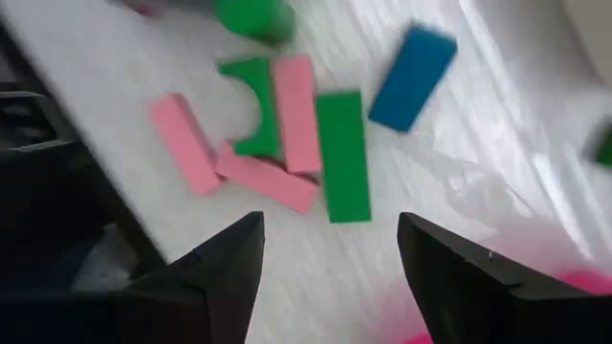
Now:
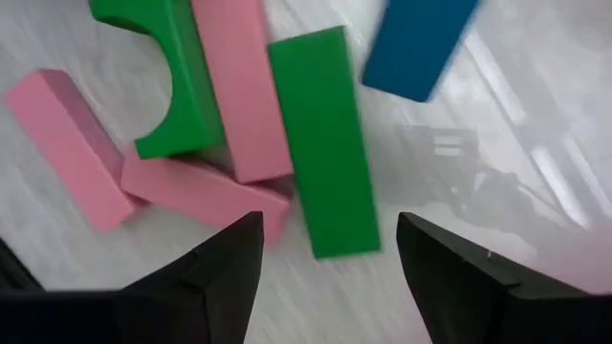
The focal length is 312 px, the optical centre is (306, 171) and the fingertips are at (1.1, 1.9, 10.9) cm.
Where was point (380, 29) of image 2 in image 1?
[382, 87]
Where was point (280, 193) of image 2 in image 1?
[312, 181]
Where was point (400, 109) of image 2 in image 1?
[390, 134]
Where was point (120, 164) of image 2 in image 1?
[212, 155]
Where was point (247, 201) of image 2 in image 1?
[291, 184]
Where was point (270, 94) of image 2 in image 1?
[313, 124]
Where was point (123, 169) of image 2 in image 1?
[219, 159]
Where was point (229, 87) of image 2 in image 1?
[289, 118]
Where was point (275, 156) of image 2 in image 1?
[312, 159]
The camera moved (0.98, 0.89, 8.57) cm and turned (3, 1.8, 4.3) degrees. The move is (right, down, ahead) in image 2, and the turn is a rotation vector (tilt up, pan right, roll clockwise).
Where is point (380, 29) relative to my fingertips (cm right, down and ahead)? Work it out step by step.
Same point in image 1: (382, 87)
Lens distortion: small
Corrected for the turn = (382, 87) rotated by (-3, -1.8, -4.3) degrees = (365, 100)
Disparity in y = 100 - 29 = 71 px
Pixels from centre = 100 - 171 = -71 px
Depth = (focal length × move down - pixels from centre × move ahead) / disparity = (312 × 0.89 - (-71) × 8.57) / 71 = (277.68 - (-608.47)) / 71 = 886.15 / 71 = 12.5 cm
Right of the camera = (x - centre x) × depth / focal length = (380 - 306) × 12.5 / 312 = 3.0 cm
Down from the camera = (y - centre y) × depth / focal length = (29 - 171) × 12.5 / 312 = -5.7 cm
Offset = (right, down, depth) - fingertips = (3.0, -5.7, 12.5) - (1.1, 1.9, 10.9) = (1.9, -7.6, 1.6) cm
Between the fingers? no
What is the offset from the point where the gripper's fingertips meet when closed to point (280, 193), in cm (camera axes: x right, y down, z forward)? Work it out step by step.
Same point in image 1: (312, 181)
Lens distortion: small
Corrected for the turn = (312, 181) rotated by (-3, -1.8, -4.3) degrees = (304, 197)
Disparity in x = 304 - 280 = 24 px
Pixels from centre = 304 - 306 = -2 px
Depth = (focal length × move right - pixels from centre × move ahead) / disparity = (312 × 0.98 - (-2) × 8.57) / 24 = (305.76 - (-17.14)) / 24 = 322.9 / 24 = 13.5 cm
Right of the camera = (x - centre x) × depth / focal length = (280 - 306) × 13.5 / 312 = -1.1 cm
Down from the camera = (y - centre y) × depth / focal length = (193 - 171) × 13.5 / 312 = 1.0 cm
Offset = (right, down, depth) - fingertips = (-1.1, 1.0, 13.5) - (1.1, 1.9, 10.9) = (-2.2, -0.9, 2.6) cm
Between the fingers? no
